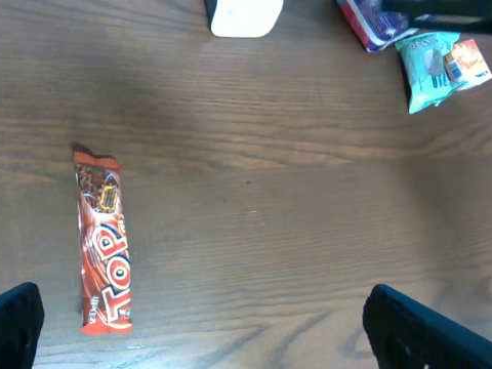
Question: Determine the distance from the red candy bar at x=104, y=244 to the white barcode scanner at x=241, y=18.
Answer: My estimate is 12.7 inches.

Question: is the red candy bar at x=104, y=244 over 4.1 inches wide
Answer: no

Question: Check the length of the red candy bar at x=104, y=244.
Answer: 6.8 inches.

